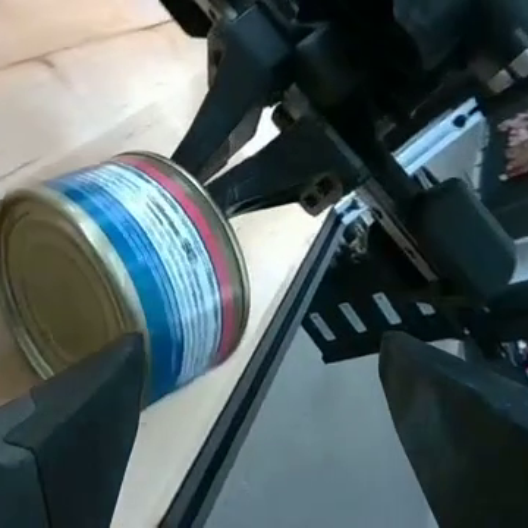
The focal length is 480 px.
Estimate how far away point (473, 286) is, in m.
0.160
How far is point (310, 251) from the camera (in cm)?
33.9
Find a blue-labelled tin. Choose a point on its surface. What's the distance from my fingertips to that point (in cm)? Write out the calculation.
Where the fingertips would meet: at (265, 351), depth ≈ 11.0 cm
Blue-labelled tin: at (131, 279), depth ≈ 11.8 cm
Ahead = object depth - fingertip depth = 11.8 - 11.0 = 0.8 cm
Right of the fingertips ≈ -3.2 cm
Down from the fingertips ≈ -1.6 cm
Straight-line distance = √(ahead² + right² + down²) = √(0.8² + (-3.2)² + (-1.6)²) = 3.7 cm
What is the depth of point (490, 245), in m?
0.158
